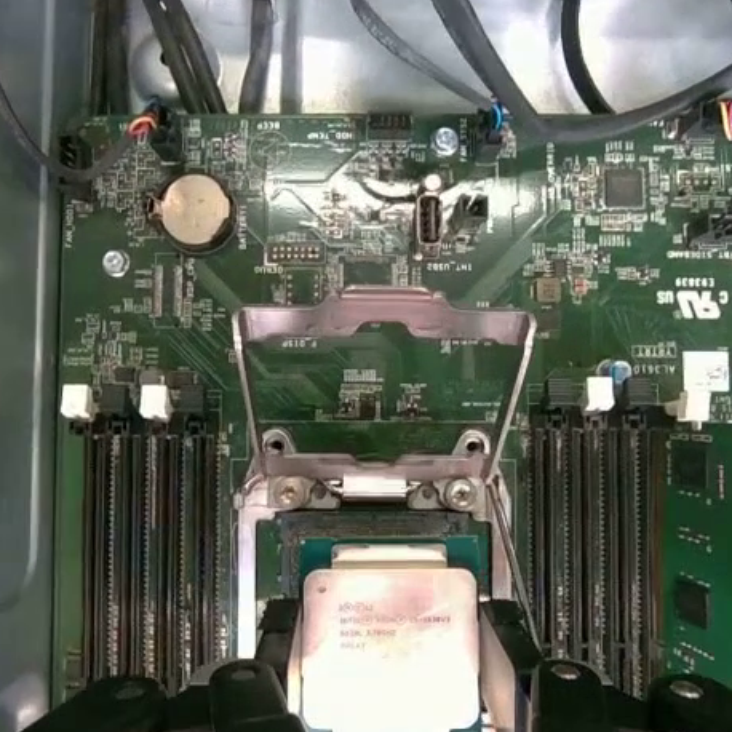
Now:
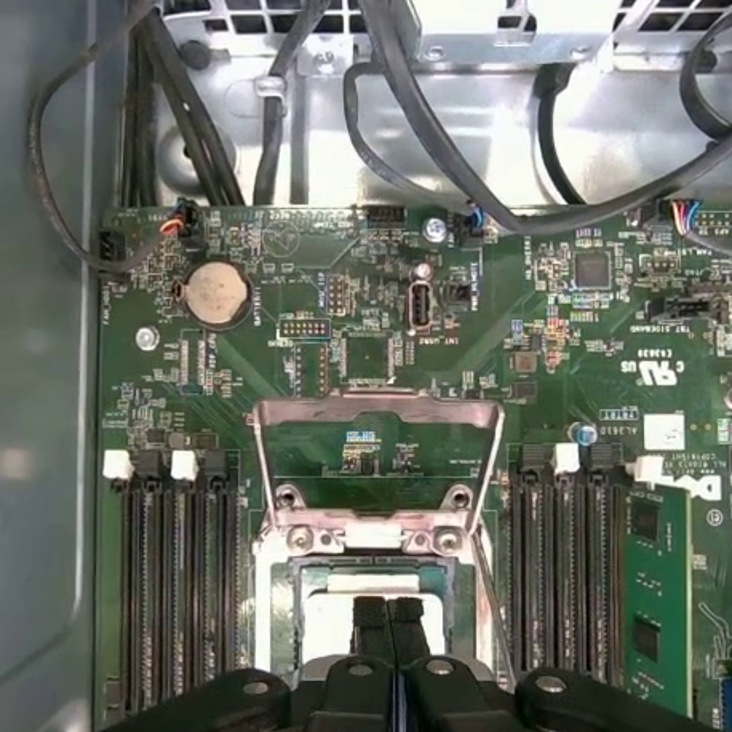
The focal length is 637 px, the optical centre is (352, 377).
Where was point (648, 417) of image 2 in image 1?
[687, 355]
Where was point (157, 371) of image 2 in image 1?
[127, 301]
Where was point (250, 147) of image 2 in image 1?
[235, 58]
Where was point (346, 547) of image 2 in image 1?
[342, 501]
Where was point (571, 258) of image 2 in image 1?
[599, 174]
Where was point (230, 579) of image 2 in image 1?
[210, 538]
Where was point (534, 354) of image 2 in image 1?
[558, 281]
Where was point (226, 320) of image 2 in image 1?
[205, 240]
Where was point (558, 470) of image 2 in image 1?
[589, 409]
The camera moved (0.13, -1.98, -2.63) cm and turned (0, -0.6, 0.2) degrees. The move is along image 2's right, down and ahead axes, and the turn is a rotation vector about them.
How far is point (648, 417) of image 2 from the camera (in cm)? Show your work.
Match in image 1: (687, 355)
Lens distortion: small
Corrected for the turn = (687, 355) rotated by (0, 0.6, -0.2) degrees = (695, 354)
Parallax in y = 354 - 417 = -63 px
Pixels from centre = 354 - 377 = -23 px
Depth = (focal length * move down - pixels from centre * move ahead) / parallax = (637 * (-1.98) - (-23) * (-2.63)) / (-63) = (-1261.26 - 60.49) / (-63) = -1321.75 / (-63) = 21.0 cm
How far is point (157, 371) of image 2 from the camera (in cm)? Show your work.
Match in image 1: (127, 301)
Lens distortion: small
Corrected for the turn = (127, 301) rotated by (0, 0.6, -0.2) degrees = (134, 302)
Parallax in y = 302 - 371 = -69 px
Pixels from centre = 302 - 377 = -75 px
Depth = (focal length * move down - pixels from centre * move ahead) / parallax = (637 * (-1.98) - (-75) * (-2.63)) / (-69) = (-1261.26 - 197.25) / (-69) = -1458.51 / (-69) = 21.1 cm
